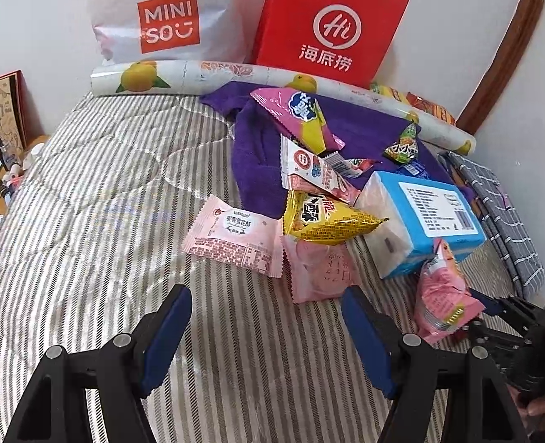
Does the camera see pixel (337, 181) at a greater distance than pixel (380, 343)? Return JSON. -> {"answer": true}
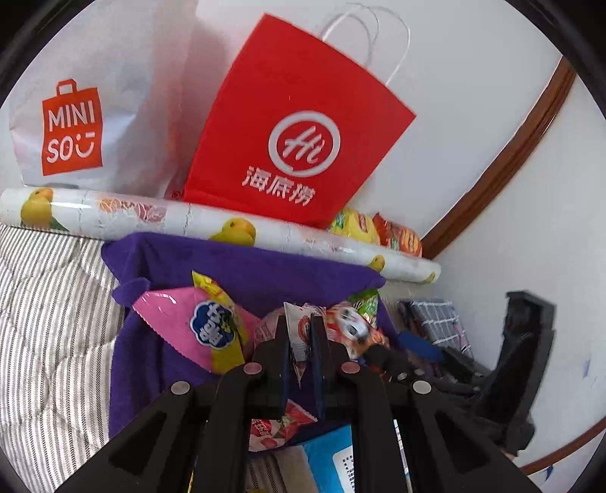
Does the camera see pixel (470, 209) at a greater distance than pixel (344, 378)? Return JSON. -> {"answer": true}
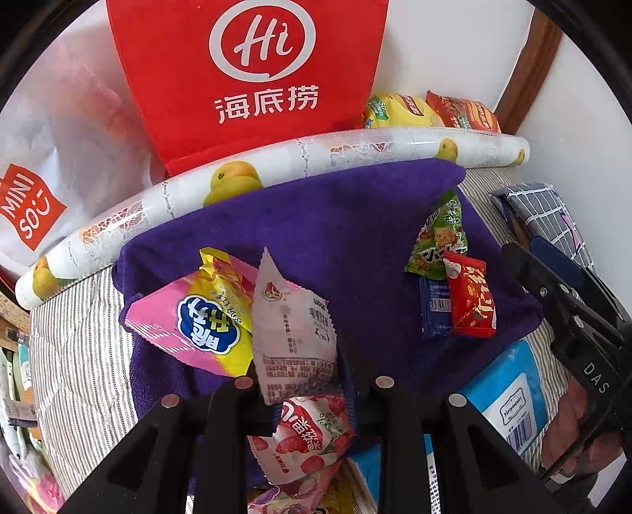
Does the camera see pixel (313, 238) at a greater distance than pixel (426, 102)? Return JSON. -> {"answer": false}
